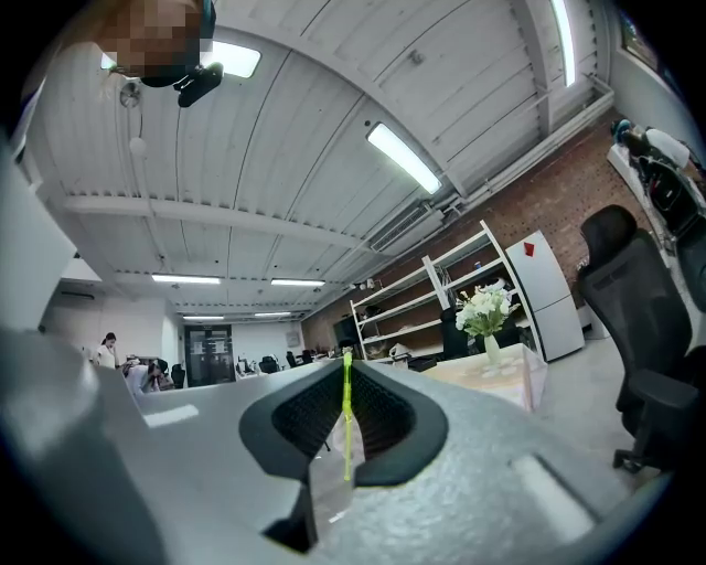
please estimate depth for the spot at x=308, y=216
Approximately 230.3 centimeters.
